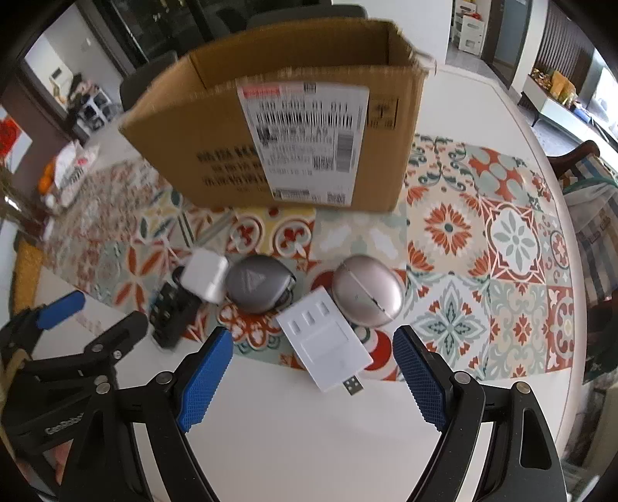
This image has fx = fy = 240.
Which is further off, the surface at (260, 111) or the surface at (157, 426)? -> The surface at (260, 111).
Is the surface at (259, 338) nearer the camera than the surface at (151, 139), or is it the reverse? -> The surface at (151, 139).
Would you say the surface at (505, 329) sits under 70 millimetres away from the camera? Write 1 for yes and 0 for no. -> 0
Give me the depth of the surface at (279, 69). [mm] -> About 198 millimetres.
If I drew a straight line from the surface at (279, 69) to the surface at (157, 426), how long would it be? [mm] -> About 308 millimetres.
